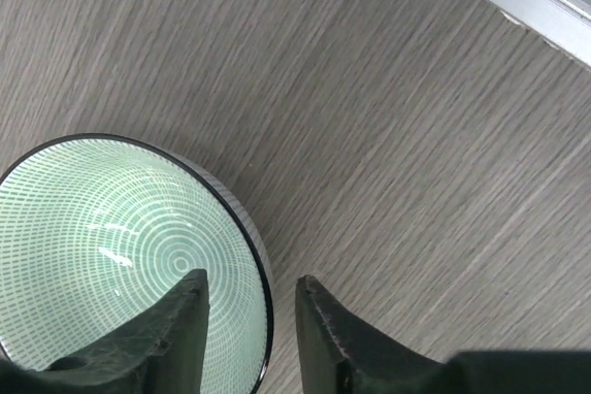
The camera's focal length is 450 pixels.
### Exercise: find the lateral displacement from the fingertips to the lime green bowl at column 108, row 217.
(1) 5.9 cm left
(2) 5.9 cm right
1

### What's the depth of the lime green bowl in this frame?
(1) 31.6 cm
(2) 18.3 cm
2

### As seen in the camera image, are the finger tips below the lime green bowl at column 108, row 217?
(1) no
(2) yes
2

